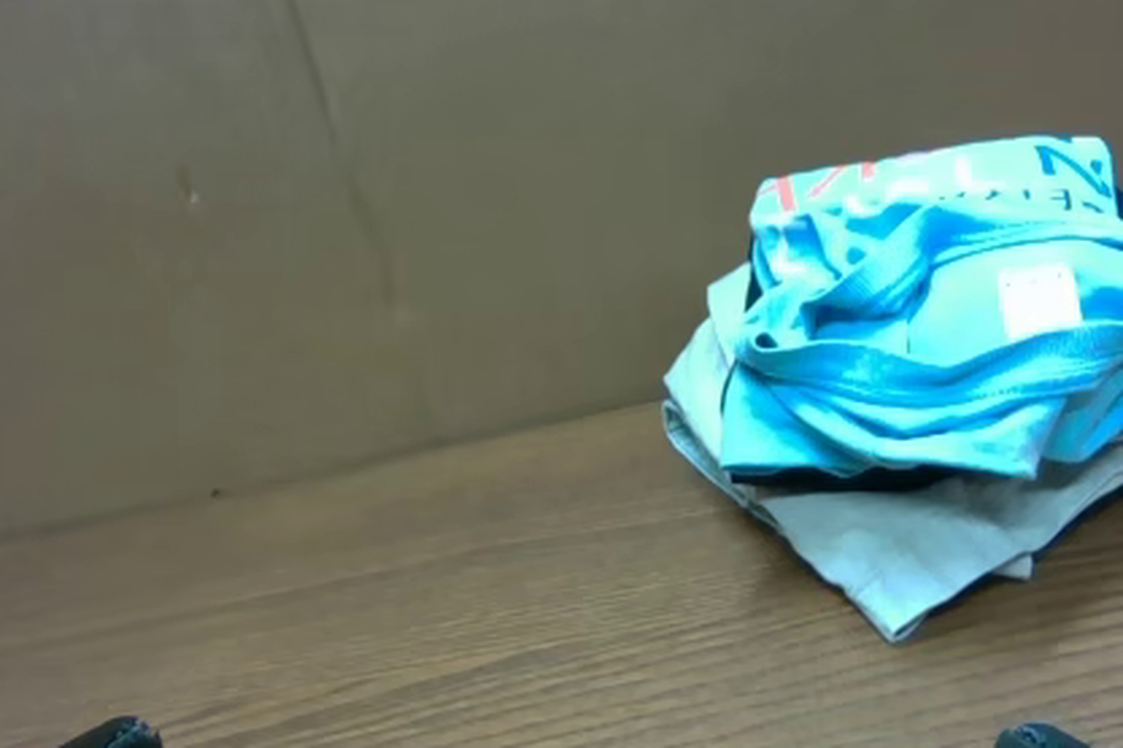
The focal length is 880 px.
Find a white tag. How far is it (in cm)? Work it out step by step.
Pixel: (1035, 290)
Edges: (1000, 306), (1077, 294)
Apparent size = √((1077 − 1000)² + (306 − 294)²) = 78 px
True size ≈ 2.8 cm
Distance = focal length × true size ÷ apparent size = 880 × 2.8 ÷ 78 = 31.6 cm
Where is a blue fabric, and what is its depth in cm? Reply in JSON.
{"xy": [892, 379], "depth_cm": 34.3}
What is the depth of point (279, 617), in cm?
49.0
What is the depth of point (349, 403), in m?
0.636
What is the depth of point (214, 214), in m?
0.561
